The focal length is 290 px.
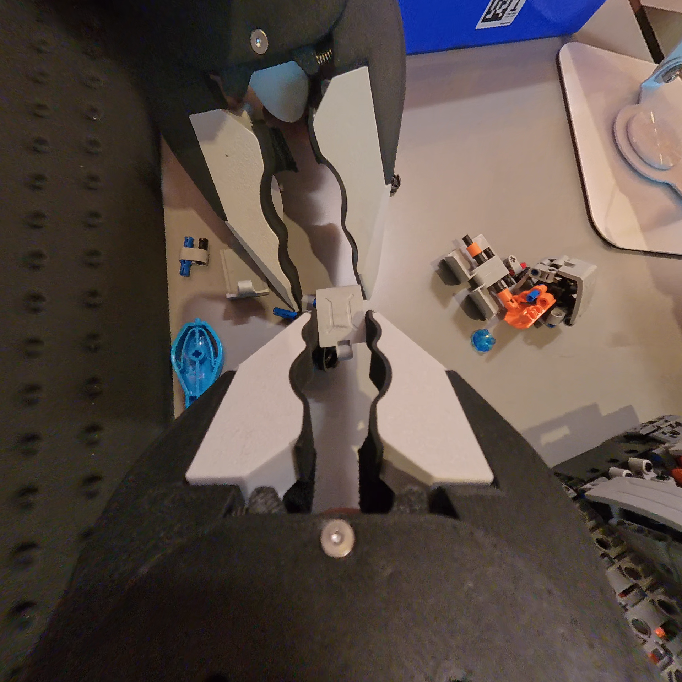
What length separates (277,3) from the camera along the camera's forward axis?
3.61 inches

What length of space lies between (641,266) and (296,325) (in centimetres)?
31.8

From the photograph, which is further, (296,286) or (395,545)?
(296,286)

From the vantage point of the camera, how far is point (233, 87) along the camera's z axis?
0.108 meters

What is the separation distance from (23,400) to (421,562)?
0.174 metres

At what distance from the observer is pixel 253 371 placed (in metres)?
0.093

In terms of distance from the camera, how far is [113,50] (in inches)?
6.69

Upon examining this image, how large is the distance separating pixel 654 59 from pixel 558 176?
249mm

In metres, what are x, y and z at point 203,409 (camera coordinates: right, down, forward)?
(-0.038, 0.019, 0.079)

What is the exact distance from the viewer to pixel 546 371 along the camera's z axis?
211 millimetres

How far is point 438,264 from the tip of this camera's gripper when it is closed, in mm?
101

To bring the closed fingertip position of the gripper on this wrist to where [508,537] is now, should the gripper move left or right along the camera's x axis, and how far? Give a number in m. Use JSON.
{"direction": "right", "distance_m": 0.031}

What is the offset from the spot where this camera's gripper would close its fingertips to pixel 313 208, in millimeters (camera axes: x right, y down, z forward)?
(-19, -77, 45)

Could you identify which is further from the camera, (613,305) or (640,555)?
(613,305)

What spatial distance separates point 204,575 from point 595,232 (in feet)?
1.124

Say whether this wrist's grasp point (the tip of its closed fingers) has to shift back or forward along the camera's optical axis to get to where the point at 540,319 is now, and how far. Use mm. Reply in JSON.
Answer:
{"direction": "forward", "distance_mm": 56}

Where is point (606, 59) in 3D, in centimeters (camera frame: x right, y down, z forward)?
(27.2, -28.8, 29.3)

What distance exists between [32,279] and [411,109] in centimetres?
27.8

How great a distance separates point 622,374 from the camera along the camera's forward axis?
0.224 meters

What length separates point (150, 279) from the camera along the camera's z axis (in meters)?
0.157

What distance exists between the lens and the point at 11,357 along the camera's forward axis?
0.424 ft

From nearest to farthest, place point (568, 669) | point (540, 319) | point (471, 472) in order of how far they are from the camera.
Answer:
point (568, 669)
point (471, 472)
point (540, 319)

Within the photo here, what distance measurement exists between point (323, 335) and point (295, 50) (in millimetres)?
108

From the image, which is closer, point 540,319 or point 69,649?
point 69,649

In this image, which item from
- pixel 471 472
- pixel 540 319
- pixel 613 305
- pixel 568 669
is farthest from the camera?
pixel 613 305

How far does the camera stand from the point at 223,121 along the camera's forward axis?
11.3 cm

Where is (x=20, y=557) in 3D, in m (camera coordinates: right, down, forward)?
(-0.130, 0.088, 0.116)
